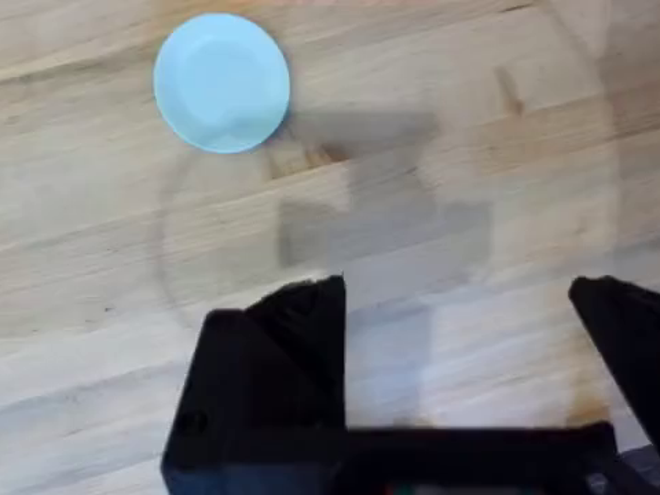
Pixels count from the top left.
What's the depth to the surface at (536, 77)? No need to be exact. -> Close to 45 cm.
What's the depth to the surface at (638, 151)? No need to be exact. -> Close to 46 cm.
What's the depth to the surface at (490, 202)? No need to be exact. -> Close to 46 cm.
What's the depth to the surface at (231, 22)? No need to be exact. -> Close to 43 cm.
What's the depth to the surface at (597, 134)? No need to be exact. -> Close to 46 cm.
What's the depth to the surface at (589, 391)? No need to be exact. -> Close to 49 cm.
